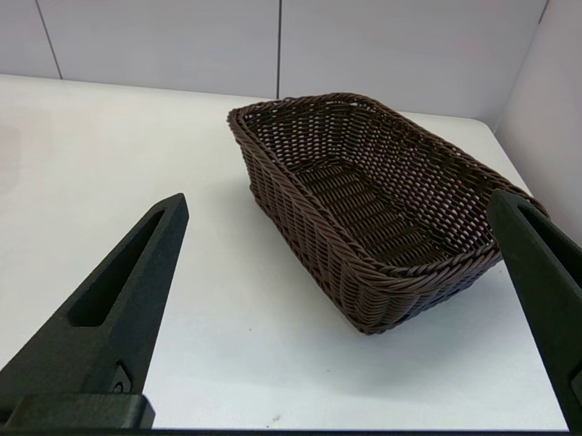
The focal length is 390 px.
(1) Of the spot at pixel <126, 68> and the spot at pixel <320, 370>, is the latter farther from the camera?
1: Yes
2: No
Solution: 2: No
(2) Measure the straight-line distance from the spot at pixel <156, 129> to the spot at pixel <242, 126>.
1: 23.7 cm
2: 43.7 cm
3: 12.9 cm
Solution: 1: 23.7 cm
(3) In terms of distance from the camera, by what margin does the spot at pixel <108, 39> exceed the spot at pixel <374, 371>?
1: 35.3 cm
2: 16.8 cm
3: 155.0 cm
4: 73.9 cm
Solution: 1: 35.3 cm
(4) the spot at pixel <551, 110> vs the spot at pixel <242, 126>, which is further away
1: the spot at pixel <242, 126>
2: the spot at pixel <551, 110>
Solution: 2: the spot at pixel <551, 110>
(5) I'd like the distance from the camera to the spot at pixel <156, 129>.
1: 58.1 cm
2: 118.0 cm
Solution: 1: 58.1 cm
